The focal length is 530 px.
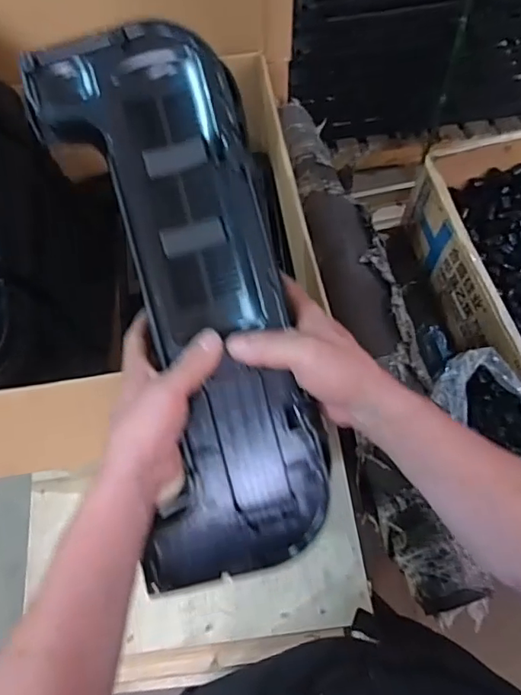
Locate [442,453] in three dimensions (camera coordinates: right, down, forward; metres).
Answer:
(0.153, 0.089, 0.448)

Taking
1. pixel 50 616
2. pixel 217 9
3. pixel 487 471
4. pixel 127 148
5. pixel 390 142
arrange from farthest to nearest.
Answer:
1. pixel 390 142
2. pixel 217 9
3. pixel 127 148
4. pixel 487 471
5. pixel 50 616

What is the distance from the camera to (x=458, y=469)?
0.442m

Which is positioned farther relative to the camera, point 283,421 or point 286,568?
point 286,568

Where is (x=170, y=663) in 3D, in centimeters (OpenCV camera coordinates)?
(-13.6, 47.6, 80.3)

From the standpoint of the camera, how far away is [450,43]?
1645 millimetres

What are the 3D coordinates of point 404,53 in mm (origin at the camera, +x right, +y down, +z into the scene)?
(487, -991, 1798)

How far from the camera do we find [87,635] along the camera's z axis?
0.379 m

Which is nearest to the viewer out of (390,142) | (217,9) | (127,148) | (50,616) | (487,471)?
(50,616)

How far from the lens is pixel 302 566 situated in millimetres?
833

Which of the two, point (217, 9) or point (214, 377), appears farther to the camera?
point (217, 9)

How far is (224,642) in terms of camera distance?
807mm

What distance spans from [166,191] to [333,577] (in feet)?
2.105

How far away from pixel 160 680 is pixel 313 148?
0.892 meters

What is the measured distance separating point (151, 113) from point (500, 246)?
0.765 metres

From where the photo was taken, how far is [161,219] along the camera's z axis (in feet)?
1.553

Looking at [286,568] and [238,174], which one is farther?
[286,568]

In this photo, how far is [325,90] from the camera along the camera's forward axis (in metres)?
2.060

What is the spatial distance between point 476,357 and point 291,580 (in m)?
0.442

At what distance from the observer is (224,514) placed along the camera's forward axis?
47.6 centimetres

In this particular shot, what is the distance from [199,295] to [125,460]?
0.158 m

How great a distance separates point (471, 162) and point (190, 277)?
75.3 cm

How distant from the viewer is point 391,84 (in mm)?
1889
